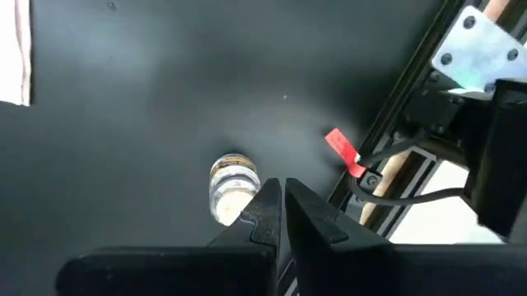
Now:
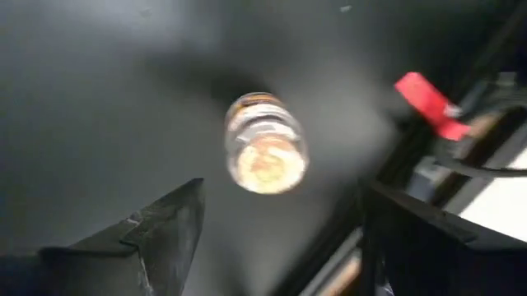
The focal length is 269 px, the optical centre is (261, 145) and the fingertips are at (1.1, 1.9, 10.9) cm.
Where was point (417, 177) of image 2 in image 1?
[350, 206]
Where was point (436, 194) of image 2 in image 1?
[369, 219]
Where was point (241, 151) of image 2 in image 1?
[218, 199]
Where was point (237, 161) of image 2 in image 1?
[216, 206]
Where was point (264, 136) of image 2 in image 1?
[233, 189]
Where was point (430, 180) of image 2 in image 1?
[360, 209]
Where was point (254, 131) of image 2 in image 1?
[226, 185]
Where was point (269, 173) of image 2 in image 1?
[236, 212]
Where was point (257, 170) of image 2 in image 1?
[228, 211]
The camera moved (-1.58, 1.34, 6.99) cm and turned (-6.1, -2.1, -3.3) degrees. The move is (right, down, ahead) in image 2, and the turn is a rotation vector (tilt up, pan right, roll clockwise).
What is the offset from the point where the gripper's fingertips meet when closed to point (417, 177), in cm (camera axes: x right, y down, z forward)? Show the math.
Match in image 1: (350, 206)
Lens distortion: small
Corrected for the turn = (350, 206) rotated by (6.1, 2.1, 3.3) degrees = (356, 182)
Shift in x = 356 - 417 = -61 px
Pixels from centre = 356 - 261 = 95 px
Depth = (focal length · move right - pixels from centre · move ahead) / shift = (269 · (-1.58) - 95 · 6.99) / (-61) = (-425.02 - 664.05) / (-61) = -1089.07 / (-61) = 17.9 cm
Right of the camera = (x - centre x) · depth / focal length = (417 - 261) · 17.9 / 269 = 10.4 cm
Down from the camera = (y - centre y) · depth / focal length = (177 - 145) · 17.9 / 269 = 2.1 cm
From the fingertips = (right, down, depth) - fingertips = (10.4, 2.1, 17.9) - (1.1, 1.9, 10.9) = (9.3, 0.2, 7.0) cm
Would closing now pinch that exact spot? no
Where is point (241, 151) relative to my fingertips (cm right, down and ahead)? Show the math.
Match in image 1: (218, 199)
Lens distortion: small
Corrected for the turn = (218, 199) rotated by (6.1, 2.1, 3.3) degrees = (226, 167)
Shift in y = 167 - 151 = 16 px
Pixels from centre = 167 - 145 = 22 px
Depth = (focal length · move down - pixels from centre · move ahead) / shift = (269 · 1.34 - 22 · 6.99) / 16 = (360.46 - 153.78) / 16 = 206.68 / 16 = 12.9 cm
Right of the camera = (x - centre x) · depth / focal length = (241 - 261) · 12.9 / 269 = -1.0 cm
Down from the camera = (y - centre y) · depth / focal length = (151 - 145) · 12.9 / 269 = 0.3 cm
From the fingertips = (right, down, depth) - fingertips = (-1.0, 0.3, 12.9) - (1.1, 1.9, 10.9) = (-2.1, -1.6, 2.0) cm
Would closing now pinch that exact spot? no
